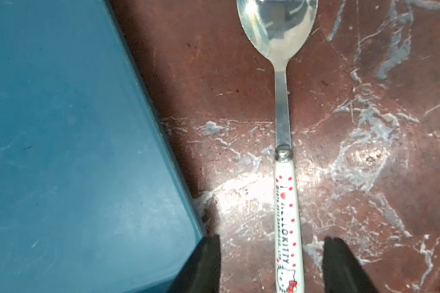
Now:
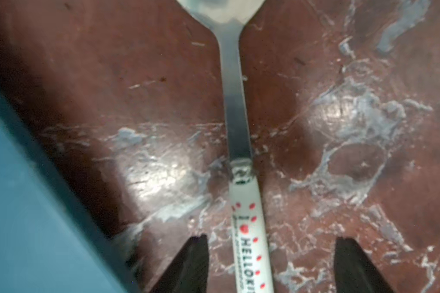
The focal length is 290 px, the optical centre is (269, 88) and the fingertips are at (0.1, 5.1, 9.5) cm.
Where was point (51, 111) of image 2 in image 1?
[167, 108]
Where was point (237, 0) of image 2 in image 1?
[287, 44]
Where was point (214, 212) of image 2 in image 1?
[262, 187]
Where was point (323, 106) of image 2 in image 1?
[339, 114]
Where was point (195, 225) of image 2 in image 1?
[248, 195]
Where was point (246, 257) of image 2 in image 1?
[283, 219]
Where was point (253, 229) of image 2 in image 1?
[289, 197]
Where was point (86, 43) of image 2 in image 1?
[195, 66]
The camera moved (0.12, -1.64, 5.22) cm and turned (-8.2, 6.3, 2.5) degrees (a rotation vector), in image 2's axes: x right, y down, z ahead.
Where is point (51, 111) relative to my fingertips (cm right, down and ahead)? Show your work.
Match in image 1: (167, 108)
Lens distortion: small
With the camera's turn undone = (167, 108) rotated by (8.2, -6.3, -2.5) degrees = (130, 72)
Disparity in x = 130 - 51 = 79 px
Pixels from centre = 130 - 269 = -139 px
Depth = (focal length · move right - pixels from centre · move ahead) / disparity = (290 · 0.12 - (-139) · 5.22) / 79 = (34.8 - (-725.58)) / 79 = 760.38 / 79 = 9.6 cm
Right of the camera = (x - centre x) · depth / focal length = (51 - 269) · 9.6 / 290 = -7.2 cm
Down from the camera = (y - centre y) · depth / focal length = (111 - 88) · 9.6 / 290 = 0.8 cm
From the fingertips = (right, down, depth) - fingertips = (-7.2, 0.8, 9.6) - (0.1, 5.1, 9.5) = (-7.3, -4.3, 0.1) cm
Would the fingertips close on that exact spot? no
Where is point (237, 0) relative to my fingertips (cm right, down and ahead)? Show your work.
Match in image 1: (287, 44)
Lens distortion: small
With the camera's turn undone = (287, 44) rotated by (8.2, -6.3, -2.5) degrees = (252, 0)
Disparity in x = 252 - 237 = 15 px
Pixels from centre = 252 - 269 = -17 px
Depth = (focal length · move right - pixels from centre · move ahead) / disparity = (290 · 0.12 - (-17) · 5.22) / 15 = (34.8 - (-88.74)) / 15 = 123.54 / 15 = 8.2 cm
Right of the camera ≈ -0.9 cm
Down from the camera ≈ -2.3 cm
From the fingertips = (right, down, depth) - fingertips = (-0.9, -2.3, 8.2) - (0.1, 5.1, 9.5) = (-1.0, -7.4, -1.3) cm
Would the fingertips close on that exact spot? no
